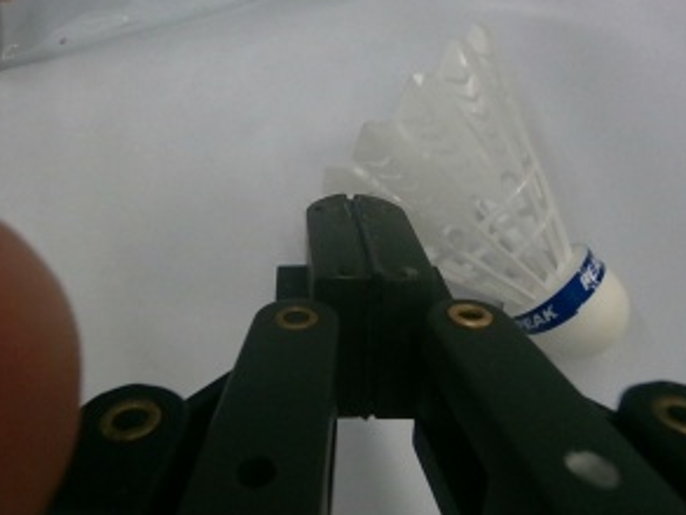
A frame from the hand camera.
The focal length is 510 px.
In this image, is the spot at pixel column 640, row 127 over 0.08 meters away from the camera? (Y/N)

Y.

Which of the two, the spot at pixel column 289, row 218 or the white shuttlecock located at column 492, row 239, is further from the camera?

That's the spot at pixel column 289, row 218.

